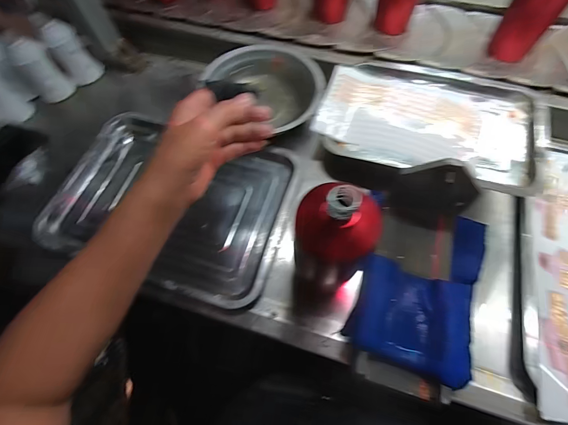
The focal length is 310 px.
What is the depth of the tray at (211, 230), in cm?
47.7
